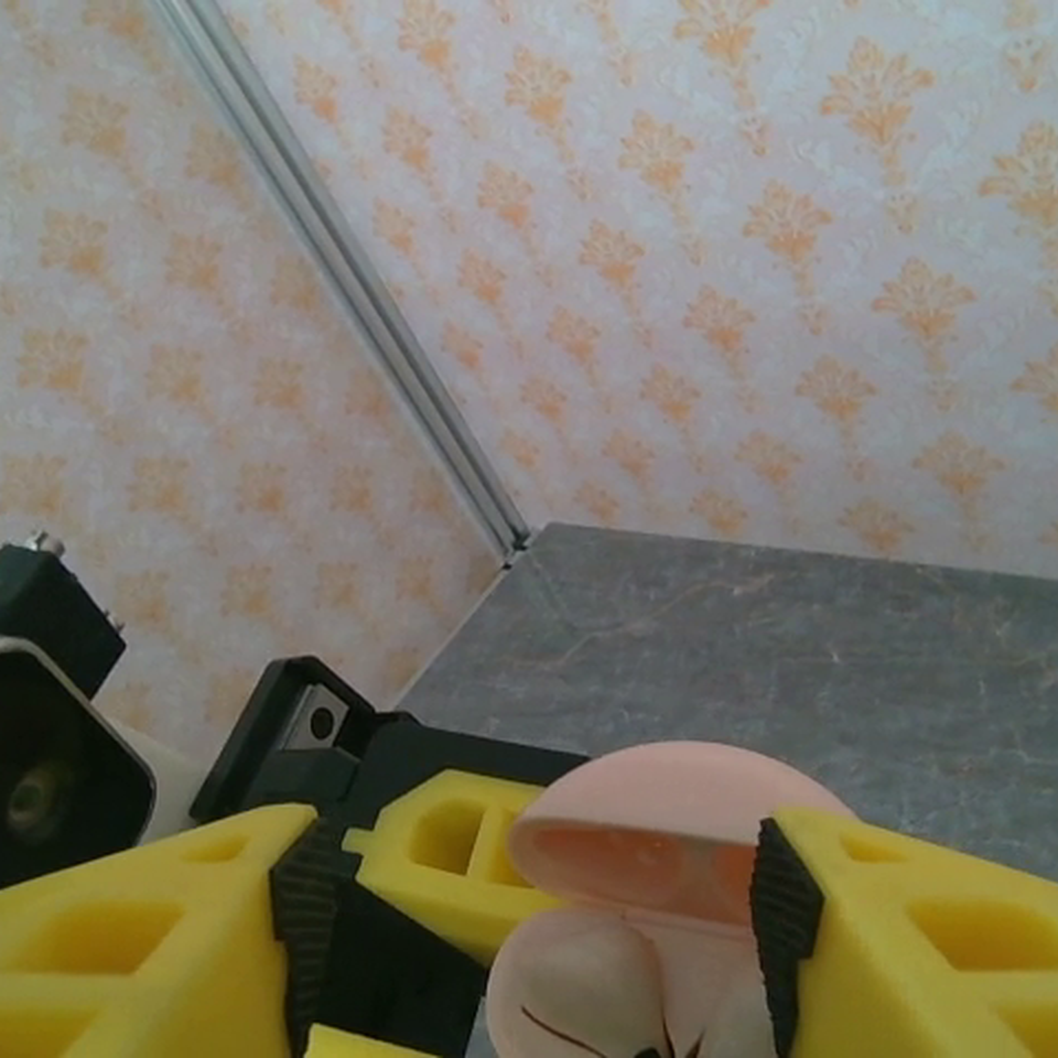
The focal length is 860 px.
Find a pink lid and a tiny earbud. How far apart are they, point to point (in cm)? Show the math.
Pink lid: pixel (646, 827), depth ≈ 9.9 cm
Tiny earbud: pixel (591, 997), depth ≈ 10.2 cm
Offset across the image ≈ 2.2 cm
Depth offset = 10.2 − 9.9 = 0.3 cm
Distance = √(offset across the image² + depth offset²) = √(2.2² + 0.3²) = 2.2 cm
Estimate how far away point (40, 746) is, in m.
0.098
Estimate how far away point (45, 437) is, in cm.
65.3
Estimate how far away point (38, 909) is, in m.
0.068
